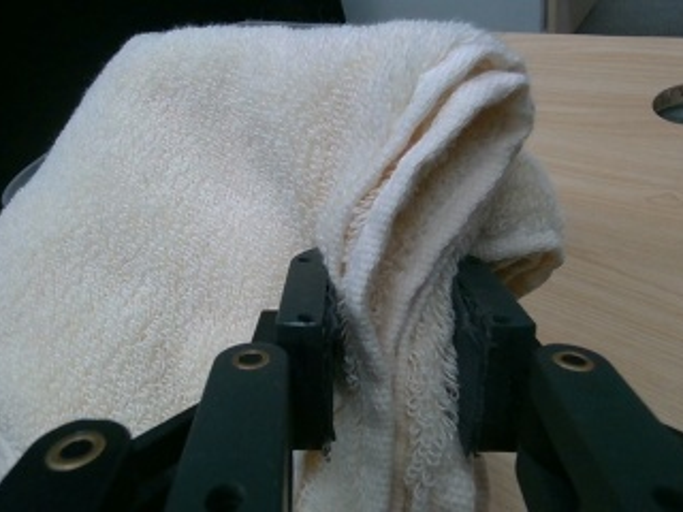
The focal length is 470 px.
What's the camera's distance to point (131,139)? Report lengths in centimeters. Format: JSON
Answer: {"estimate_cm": 14.0}
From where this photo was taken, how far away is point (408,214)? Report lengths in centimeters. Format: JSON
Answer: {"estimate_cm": 8.8}
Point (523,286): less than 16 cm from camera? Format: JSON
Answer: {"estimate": true}
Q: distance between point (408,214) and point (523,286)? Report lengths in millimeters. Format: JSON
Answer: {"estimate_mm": 43}
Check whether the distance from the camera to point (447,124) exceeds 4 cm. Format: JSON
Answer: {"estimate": true}
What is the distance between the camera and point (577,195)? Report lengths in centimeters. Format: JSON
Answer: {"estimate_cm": 29.7}
